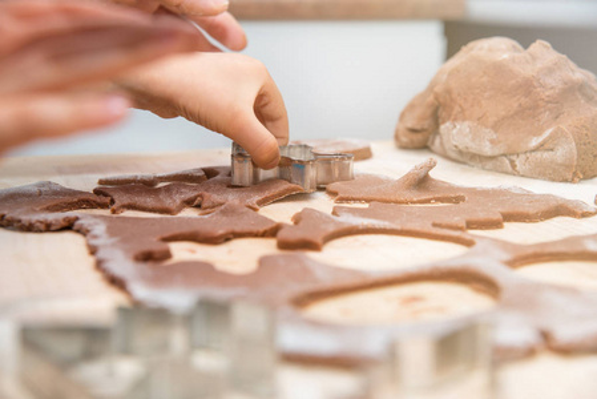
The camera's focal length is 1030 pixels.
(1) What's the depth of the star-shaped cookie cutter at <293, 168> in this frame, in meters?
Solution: 0.538 meters
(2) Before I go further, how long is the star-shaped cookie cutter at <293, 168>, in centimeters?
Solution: 6.3 centimeters
